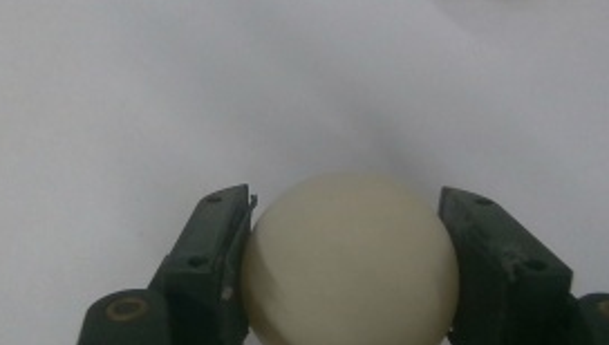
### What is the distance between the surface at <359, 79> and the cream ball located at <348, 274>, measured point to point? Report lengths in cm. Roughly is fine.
11

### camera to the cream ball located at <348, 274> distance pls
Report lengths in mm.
74

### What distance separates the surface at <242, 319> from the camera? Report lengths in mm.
83

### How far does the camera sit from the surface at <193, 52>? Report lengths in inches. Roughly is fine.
7

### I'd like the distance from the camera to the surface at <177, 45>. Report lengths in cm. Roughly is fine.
17

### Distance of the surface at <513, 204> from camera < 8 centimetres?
no

